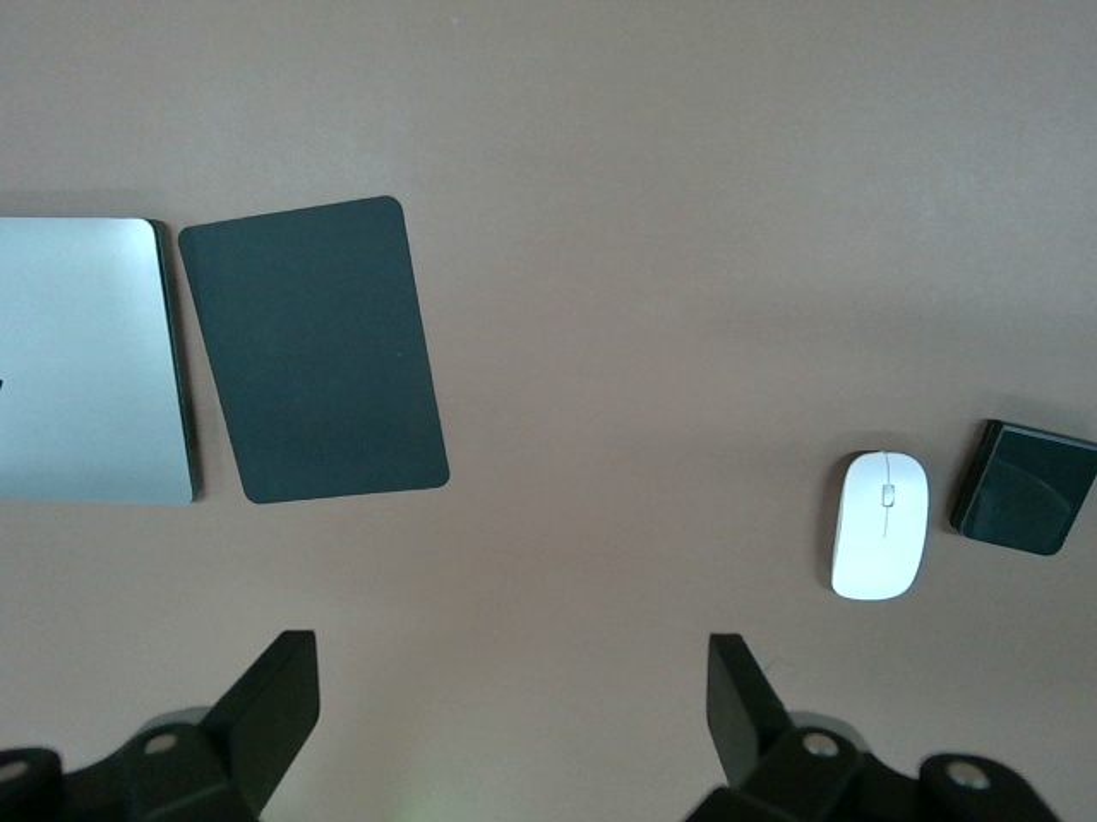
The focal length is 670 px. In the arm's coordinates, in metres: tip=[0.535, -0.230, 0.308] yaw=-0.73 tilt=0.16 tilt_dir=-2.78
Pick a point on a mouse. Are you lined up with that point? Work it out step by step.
Mouse: at (883, 524)
Going straight down, the gripper lands at: (572, 403)
Gap right in the picture ~ 0.212 m
Gap up in the picture ~ -0.080 m
Picture right, in the arm's axes = (cos(yaw), sin(yaw)) = (cos(-0.73), sin(-0.73)) = (0.745, -0.667)
Picture up, in the arm's axes = (-sin(yaw), cos(yaw)) = (0.667, 0.745)
Move = gap right * picture right + gap up * picture up = 0.212 * (0.745, -0.667) + (-0.080) * (0.667, 0.745) = (0.105, -0.201) m
Target = tip + move = (0.535, -0.230) + (0.105, -0.201) = (0.640, -0.431) m
Distance to move = sqrt(0.105**2 + (-0.201)**2) = 0.227 m
Lined up (within 0.02 m)? 0.227 >= 0.02, so no
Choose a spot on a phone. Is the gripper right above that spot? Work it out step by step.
Phone: at (1025, 487)
Going straight down, the gripper lands at: (572, 403)
Gap right in the picture ~ 0.309 m
Gap up in the picture ~ -0.058 m
Picture right, in the arm's axes = (cos(yaw), sin(yaw)) = (cos(-0.73), sin(-0.73)) = (0.745, -0.667)
Picture up, in the arm's axes = (-sin(yaw), cos(yaw)) = (0.667, 0.745)
Move = gap right * picture right + gap up * picture up = 0.309 * (0.745, -0.667) + (-0.058) * (0.667, 0.745) = (0.192, -0.249) m
Target = tip + move = (0.535, -0.230) + (0.192, -0.249) = (0.727, -0.479) m
Distance to move = sqrt(0.192**2 + (-0.249)**2) = 0.314 m
Lined up (within 0.02 m)? 0.314 >= 0.02, so no
